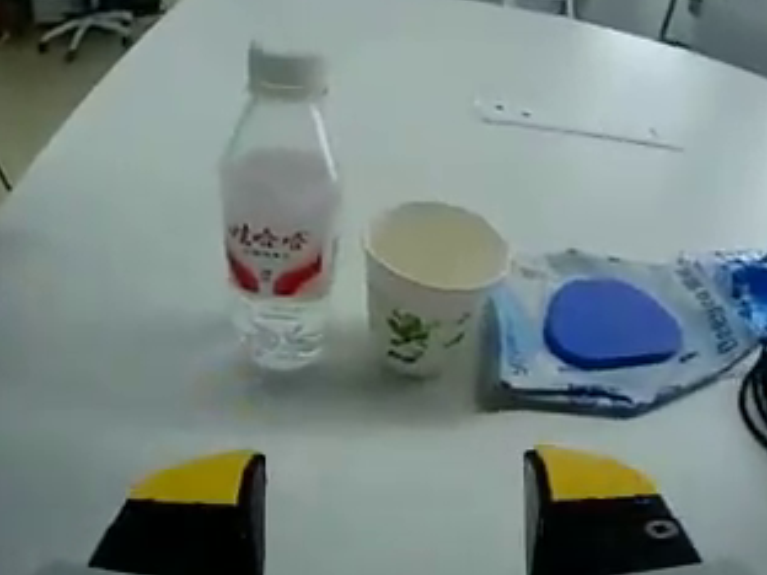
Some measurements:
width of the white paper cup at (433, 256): 6.1 cm
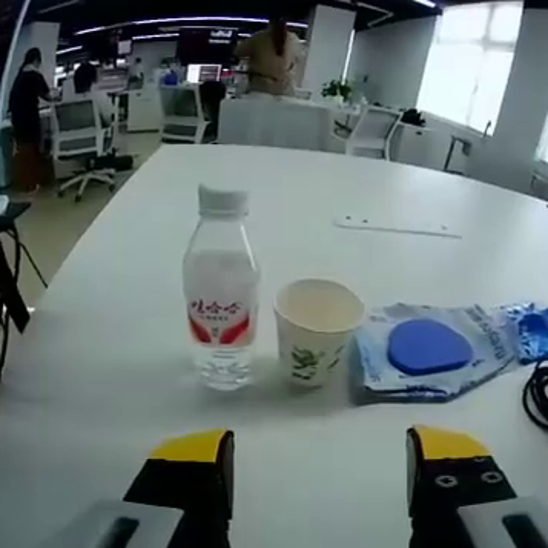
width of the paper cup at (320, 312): 6.2 cm
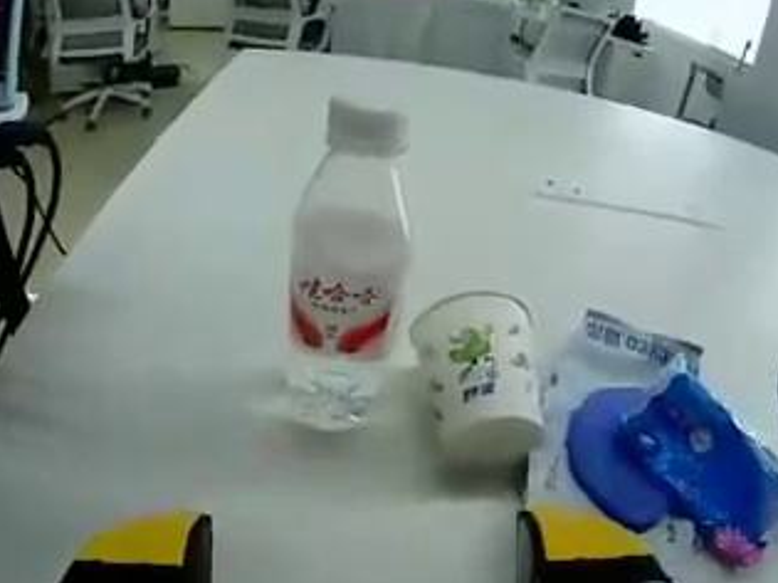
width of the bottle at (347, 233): 4.7 cm
